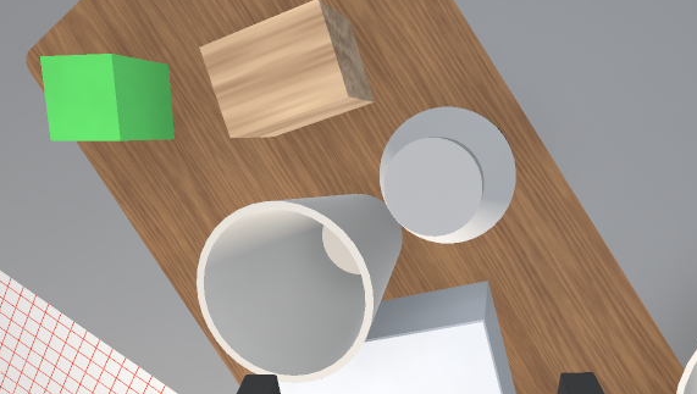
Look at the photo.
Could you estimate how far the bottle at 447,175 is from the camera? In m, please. 0.144m.
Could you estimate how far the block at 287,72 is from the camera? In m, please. 0.231m.
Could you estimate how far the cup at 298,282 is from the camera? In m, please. 0.248m.
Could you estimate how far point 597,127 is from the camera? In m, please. 0.234m.
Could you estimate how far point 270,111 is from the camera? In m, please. 0.236m.
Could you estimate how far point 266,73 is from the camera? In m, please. 0.234m.
